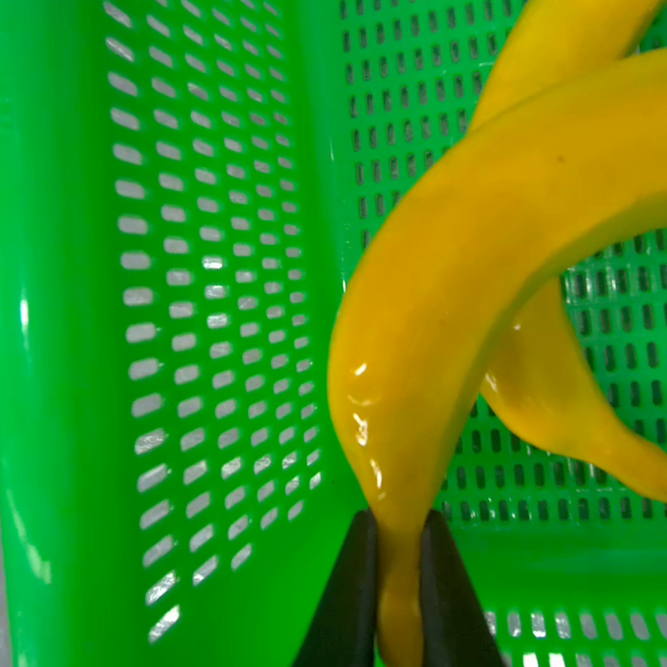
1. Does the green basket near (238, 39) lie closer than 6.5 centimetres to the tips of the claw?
no
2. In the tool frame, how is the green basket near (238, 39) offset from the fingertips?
5.2 centimetres left; 8.5 centimetres up; 9.6 centimetres forward
